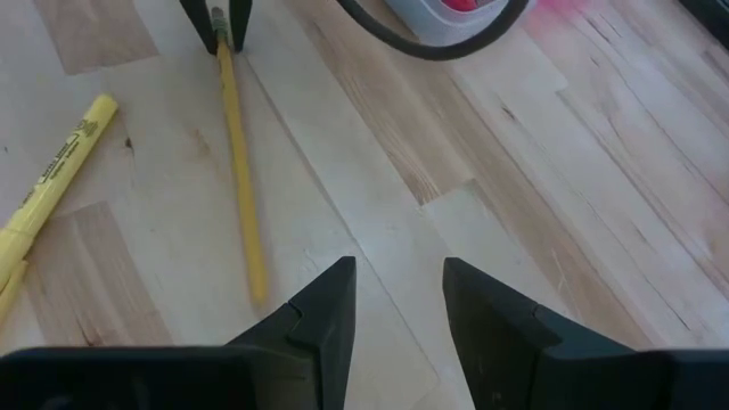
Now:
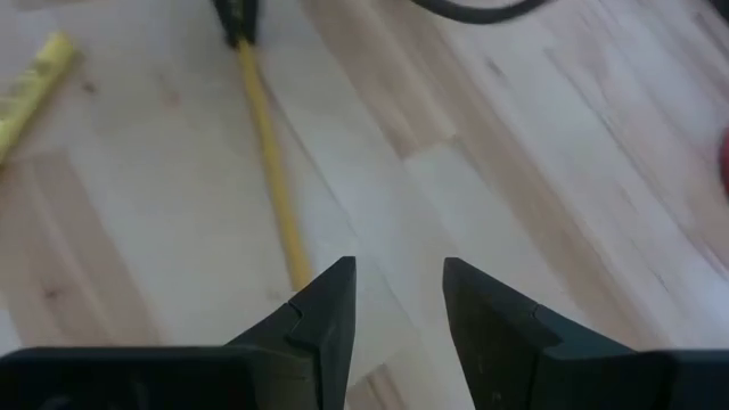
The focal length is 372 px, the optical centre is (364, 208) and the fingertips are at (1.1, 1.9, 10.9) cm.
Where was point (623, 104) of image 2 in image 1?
[634, 140]
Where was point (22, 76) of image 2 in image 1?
[71, 137]
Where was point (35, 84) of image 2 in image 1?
[82, 143]
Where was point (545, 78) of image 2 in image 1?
[557, 119]
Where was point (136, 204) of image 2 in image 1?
[169, 252]
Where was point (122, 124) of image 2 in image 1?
[158, 177]
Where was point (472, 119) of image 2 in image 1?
[488, 163]
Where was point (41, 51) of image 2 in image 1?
[89, 113]
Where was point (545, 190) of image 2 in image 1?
[559, 228]
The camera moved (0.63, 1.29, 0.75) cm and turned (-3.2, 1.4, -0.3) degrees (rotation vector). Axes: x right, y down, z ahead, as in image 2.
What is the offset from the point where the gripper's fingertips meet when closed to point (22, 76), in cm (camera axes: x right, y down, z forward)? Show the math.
Same point in image 1: (71, 137)
Lens distortion: small
Corrected for the turn = (71, 137) rotated by (3.2, -1.4, 0.3) degrees = (53, 112)
Parallax in y = 112 − 76 = 36 px
Pixels from centre = 112 − 208 = -96 px
Depth = (focal length × move down − pixels from centre × move ahead) / parallax = (372 × 1.29 − (-96) × 0.75) / 36 = (479.88 − (-72)) / 36 = 551.88 / 36 = 15.3 cm
Right of the camera ≈ -14.3 cm
Down from the camera ≈ -5.5 cm
From the fingertips = (right, down, depth) − fingertips = (-14.3, -5.5, 15.3) − (1.1, 1.9, 10.9) = (-15.4, -7.4, 4.4) cm
Between the fingers? no
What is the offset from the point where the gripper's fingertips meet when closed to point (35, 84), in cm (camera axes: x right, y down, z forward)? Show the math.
Same point in image 1: (82, 143)
Lens distortion: small
Corrected for the turn = (82, 143) rotated by (3.2, -1.4, 0.3) degrees = (64, 118)
Parallax in y = 118 − 84 = 34 px
Pixels from centre = 118 − 208 = -90 px
Depth = (focal length × move down − pixels from centre × move ahead) / parallax = (372 × 1.29 − (-90) × 0.75) / 34 = (479.88 − (-67.5)) / 34 = 547.38 / 34 = 16.1 cm
Right of the camera ≈ -14.4 cm
Down from the camera ≈ -5.4 cm
From the fingertips = (right, down, depth) − fingertips = (-14.4, -5.4, 16.1) − (1.1, 1.9, 10.9) = (-15.5, -7.3, 5.2) cm
Between the fingers? no
